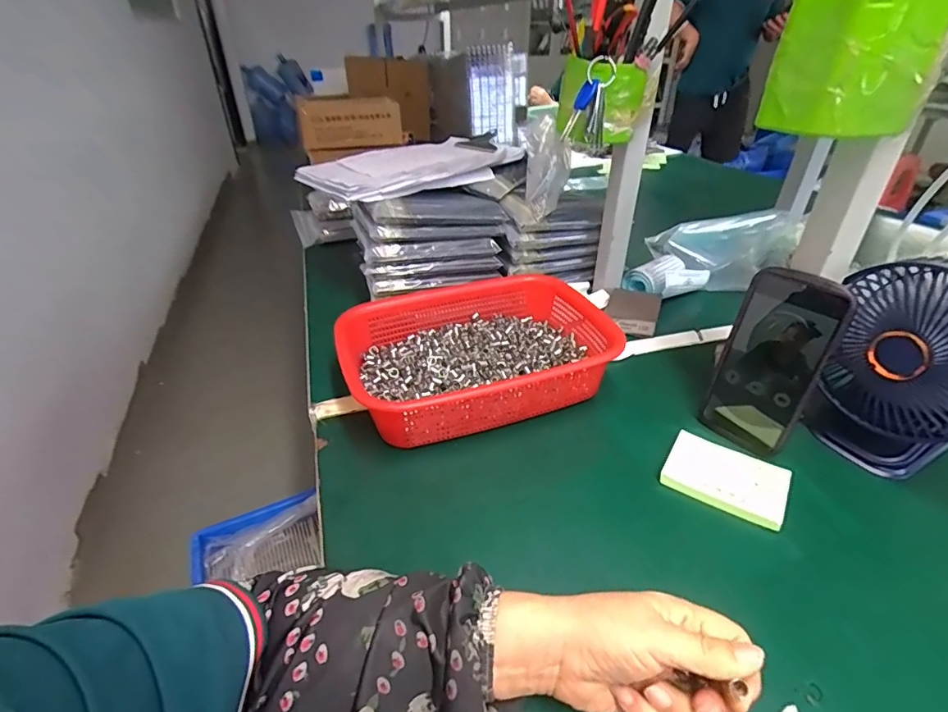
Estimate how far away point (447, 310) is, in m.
0.497
